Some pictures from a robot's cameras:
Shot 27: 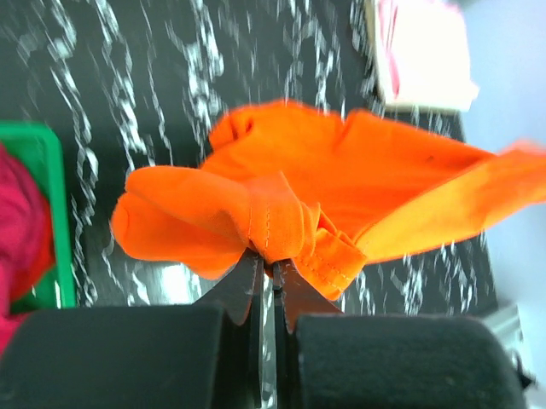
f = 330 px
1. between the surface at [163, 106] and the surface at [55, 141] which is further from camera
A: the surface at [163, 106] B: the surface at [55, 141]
A
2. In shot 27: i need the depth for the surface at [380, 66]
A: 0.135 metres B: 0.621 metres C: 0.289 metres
B
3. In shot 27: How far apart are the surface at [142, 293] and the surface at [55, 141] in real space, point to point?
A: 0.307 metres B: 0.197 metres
B
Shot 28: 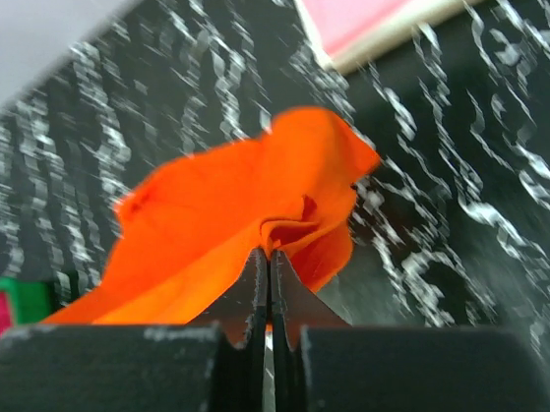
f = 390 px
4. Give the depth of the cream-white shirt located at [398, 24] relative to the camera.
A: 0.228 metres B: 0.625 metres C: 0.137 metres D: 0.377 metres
D
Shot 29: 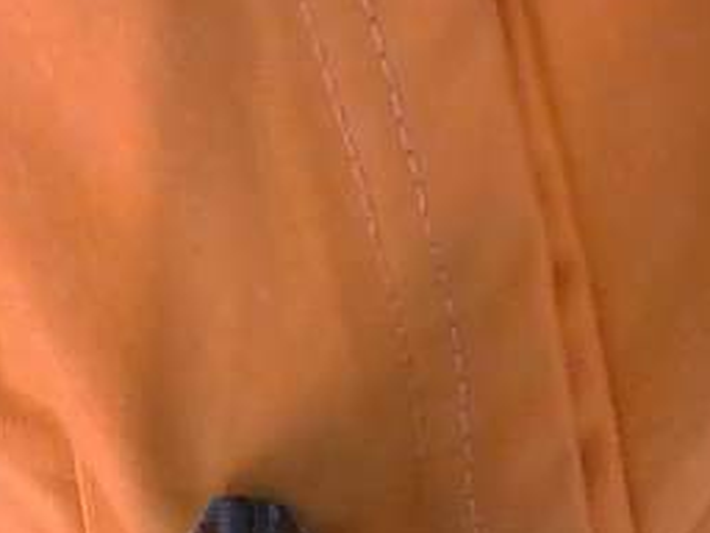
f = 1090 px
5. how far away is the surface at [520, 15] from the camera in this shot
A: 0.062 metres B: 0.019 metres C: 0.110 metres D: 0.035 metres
C
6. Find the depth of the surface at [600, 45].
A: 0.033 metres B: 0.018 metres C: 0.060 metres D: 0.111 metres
D
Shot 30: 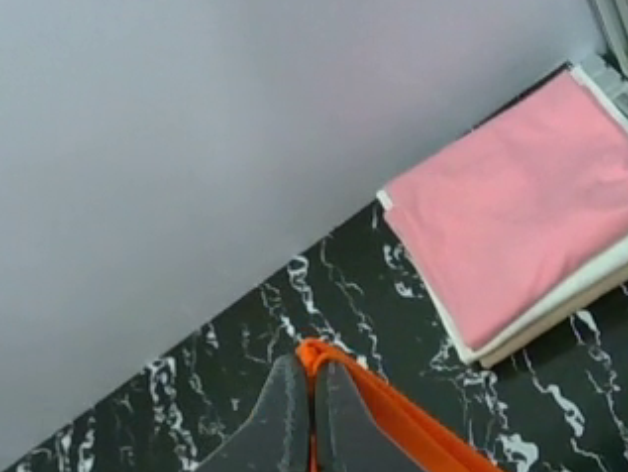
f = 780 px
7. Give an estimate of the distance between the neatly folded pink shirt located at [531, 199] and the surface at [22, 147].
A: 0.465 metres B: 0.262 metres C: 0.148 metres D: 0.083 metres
A
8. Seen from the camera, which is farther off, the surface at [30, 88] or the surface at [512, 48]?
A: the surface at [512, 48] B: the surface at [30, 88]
A
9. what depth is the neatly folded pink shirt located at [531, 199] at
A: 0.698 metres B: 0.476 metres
A
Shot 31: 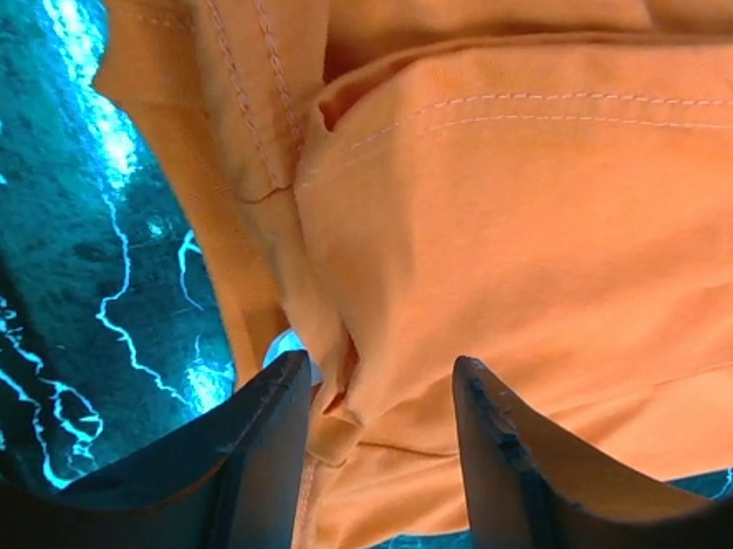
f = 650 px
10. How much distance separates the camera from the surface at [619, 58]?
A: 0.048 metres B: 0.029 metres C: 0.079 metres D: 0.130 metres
D
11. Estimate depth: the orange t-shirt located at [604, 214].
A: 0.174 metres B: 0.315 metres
A
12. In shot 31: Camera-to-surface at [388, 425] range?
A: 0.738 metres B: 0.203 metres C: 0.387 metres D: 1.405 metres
B
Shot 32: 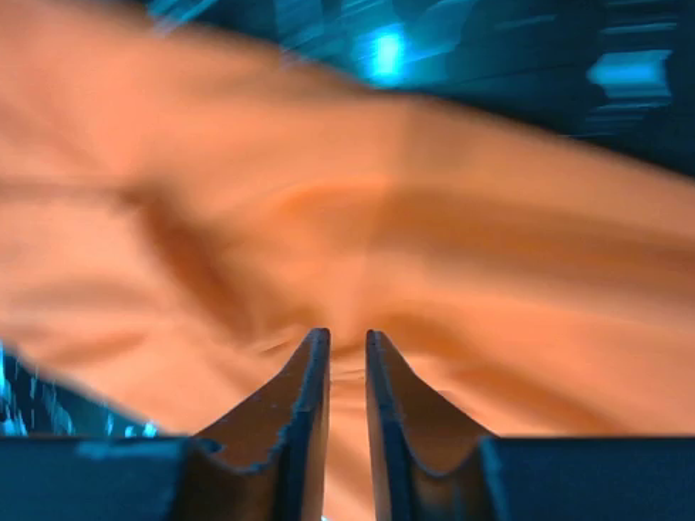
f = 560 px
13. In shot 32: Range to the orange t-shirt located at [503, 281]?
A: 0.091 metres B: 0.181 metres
B
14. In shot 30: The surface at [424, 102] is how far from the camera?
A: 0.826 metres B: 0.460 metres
A
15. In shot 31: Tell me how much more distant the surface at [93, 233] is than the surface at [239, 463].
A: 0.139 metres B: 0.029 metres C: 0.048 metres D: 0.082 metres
D
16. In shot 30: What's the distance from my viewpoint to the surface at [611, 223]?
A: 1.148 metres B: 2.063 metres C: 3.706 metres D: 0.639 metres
D
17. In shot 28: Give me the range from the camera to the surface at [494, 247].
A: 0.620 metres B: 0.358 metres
B
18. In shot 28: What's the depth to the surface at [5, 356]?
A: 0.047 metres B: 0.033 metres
B
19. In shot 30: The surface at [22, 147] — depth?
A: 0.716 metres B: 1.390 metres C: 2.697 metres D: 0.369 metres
A
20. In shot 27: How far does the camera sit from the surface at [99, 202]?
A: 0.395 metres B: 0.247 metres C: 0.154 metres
A
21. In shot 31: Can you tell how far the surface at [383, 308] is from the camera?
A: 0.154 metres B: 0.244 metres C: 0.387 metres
A
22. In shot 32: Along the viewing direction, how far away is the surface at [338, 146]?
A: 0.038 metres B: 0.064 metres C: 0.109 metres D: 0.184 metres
D
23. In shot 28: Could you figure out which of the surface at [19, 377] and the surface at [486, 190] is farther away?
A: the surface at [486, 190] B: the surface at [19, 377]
A
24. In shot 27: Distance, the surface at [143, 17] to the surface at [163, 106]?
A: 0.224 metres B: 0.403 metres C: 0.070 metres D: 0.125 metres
D
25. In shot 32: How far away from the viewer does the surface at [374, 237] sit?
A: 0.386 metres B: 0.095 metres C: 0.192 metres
C
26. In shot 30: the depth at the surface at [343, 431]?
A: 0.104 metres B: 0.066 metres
A
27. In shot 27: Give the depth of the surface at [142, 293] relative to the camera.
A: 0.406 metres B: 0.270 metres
A
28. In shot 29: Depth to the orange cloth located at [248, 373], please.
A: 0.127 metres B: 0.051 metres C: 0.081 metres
A
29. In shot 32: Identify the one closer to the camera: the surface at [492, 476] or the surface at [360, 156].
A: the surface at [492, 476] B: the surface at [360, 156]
A
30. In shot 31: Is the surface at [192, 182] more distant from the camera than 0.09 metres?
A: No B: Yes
B
